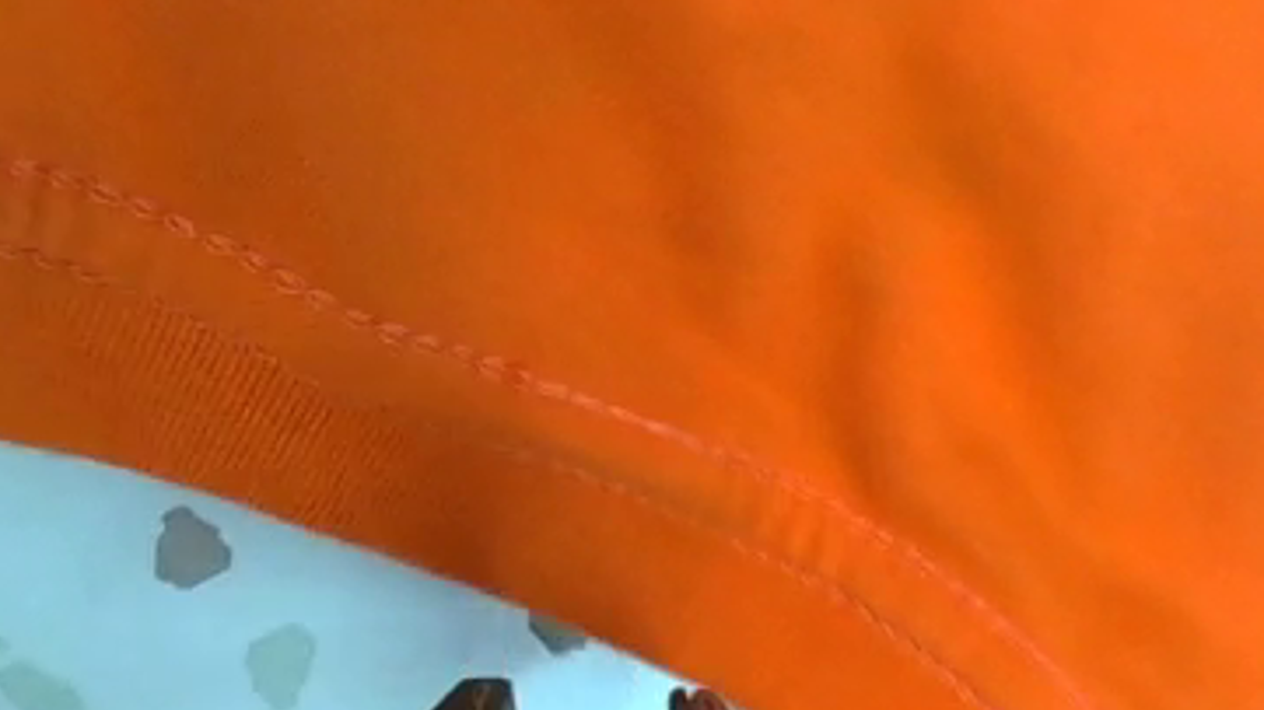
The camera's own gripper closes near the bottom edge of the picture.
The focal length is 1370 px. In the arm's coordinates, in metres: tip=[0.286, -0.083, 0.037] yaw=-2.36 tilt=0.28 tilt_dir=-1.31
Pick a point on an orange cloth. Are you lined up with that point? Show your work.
Orange cloth: at (1010, 190)
Where the gripper would land: (571, 598)
Error right in the image ≈ 0.048 m
Error up in the image ≈ 0.048 m
Image right, in the arm's axes = (cos(yaw), sin(yaw)) = (cos(-2.36), sin(-2.36)) = (-0.710, -0.704)
Image up, in the arm's axes = (-sin(yaw), cos(yaw)) = (0.704, -0.710)
Move = error right × image right + error up × image up = 0.048 × (-0.710, -0.704) + 0.048 × (0.704, -0.710) = (0.000, -0.068) m
Goal = tip + move = (0.286, -0.083) + (0.000, -0.068) = (0.286, -0.151) m
Distance to move = √(0.000² + (-0.068)²) = 0.068 m
Lined up (within 0.02 m)? 0.068 ≥ 0.02, so no
